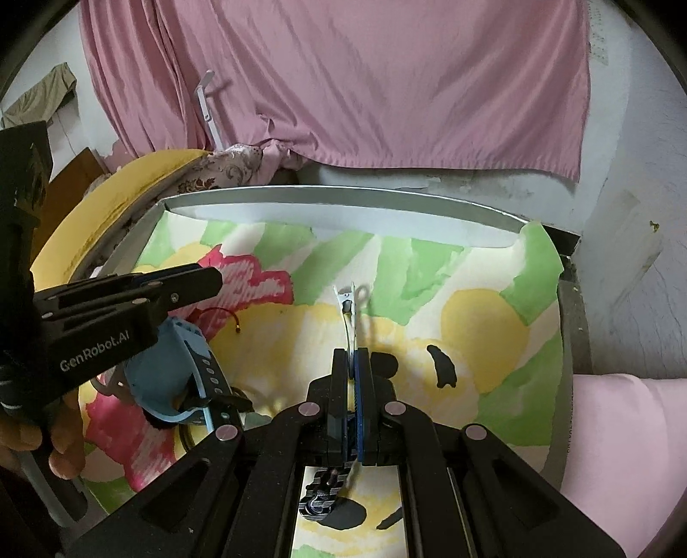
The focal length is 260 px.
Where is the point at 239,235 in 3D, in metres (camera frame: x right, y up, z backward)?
(-0.088, 0.045, -0.203)

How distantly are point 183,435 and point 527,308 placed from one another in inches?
8.10

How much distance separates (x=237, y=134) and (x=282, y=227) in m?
1.173

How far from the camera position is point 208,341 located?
14.8 centimetres

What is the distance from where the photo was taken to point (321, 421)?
0.248 feet

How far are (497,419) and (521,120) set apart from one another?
97.0 cm

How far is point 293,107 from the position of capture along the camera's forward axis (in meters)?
0.880

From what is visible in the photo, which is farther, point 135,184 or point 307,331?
point 135,184

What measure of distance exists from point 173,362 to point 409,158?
41.11 inches

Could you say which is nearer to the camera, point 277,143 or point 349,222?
point 349,222

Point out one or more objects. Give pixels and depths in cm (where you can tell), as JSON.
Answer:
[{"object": "clear hair clip", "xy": [350, 308]}, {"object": "tray", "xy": [567, 326], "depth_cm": 9.3}, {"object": "blue watch", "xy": [184, 377], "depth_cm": 10.9}, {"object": "black hair clip", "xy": [327, 492], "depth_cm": 9.0}]

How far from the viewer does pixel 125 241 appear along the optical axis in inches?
7.62

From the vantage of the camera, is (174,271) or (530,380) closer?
(530,380)

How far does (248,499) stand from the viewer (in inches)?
1.62

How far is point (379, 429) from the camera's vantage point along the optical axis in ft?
0.241

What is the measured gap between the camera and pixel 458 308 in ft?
0.457

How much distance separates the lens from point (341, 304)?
0.149 m

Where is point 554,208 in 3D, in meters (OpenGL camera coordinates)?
(0.905, 0.352, -0.838)
